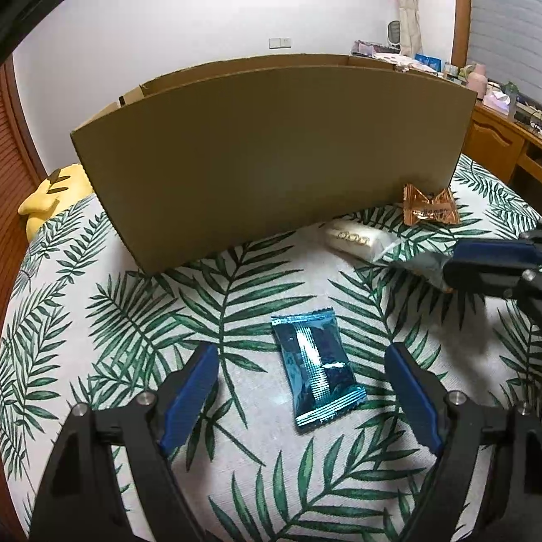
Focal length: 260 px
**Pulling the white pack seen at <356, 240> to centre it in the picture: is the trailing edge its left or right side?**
Right.

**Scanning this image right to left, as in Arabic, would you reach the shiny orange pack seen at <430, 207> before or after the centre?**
Before.

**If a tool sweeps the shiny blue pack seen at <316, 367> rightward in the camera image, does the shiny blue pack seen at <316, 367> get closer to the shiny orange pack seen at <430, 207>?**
Yes.

